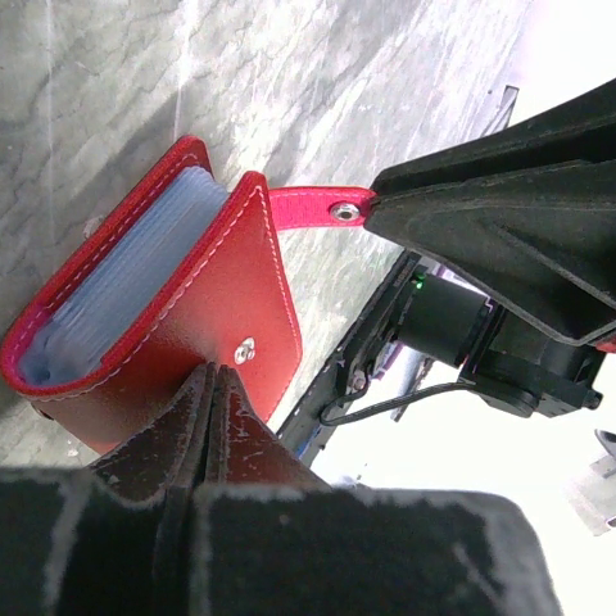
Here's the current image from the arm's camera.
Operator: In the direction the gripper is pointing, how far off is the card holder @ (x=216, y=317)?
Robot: 6 millimeters
